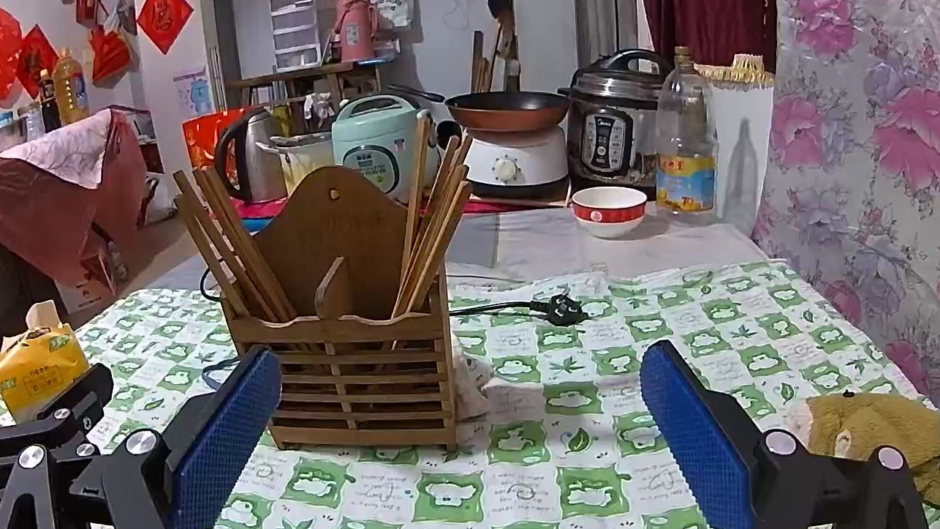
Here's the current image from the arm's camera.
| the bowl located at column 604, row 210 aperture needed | 11 centimetres |
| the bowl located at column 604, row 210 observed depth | 64 centimetres |
